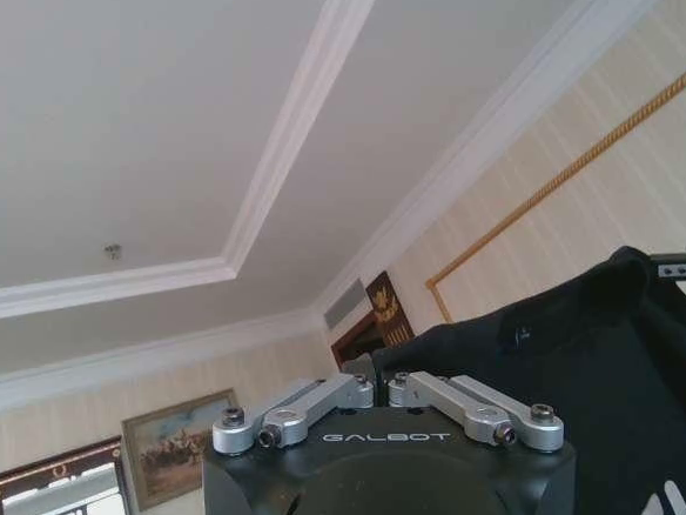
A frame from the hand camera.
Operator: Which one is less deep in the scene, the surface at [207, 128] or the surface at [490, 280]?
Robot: The surface at [207, 128].
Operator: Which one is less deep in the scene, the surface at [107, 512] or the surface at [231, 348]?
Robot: The surface at [107, 512].
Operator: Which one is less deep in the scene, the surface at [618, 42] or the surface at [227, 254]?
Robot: The surface at [618, 42].
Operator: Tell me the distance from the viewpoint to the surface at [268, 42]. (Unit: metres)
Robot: ~1.62 m.
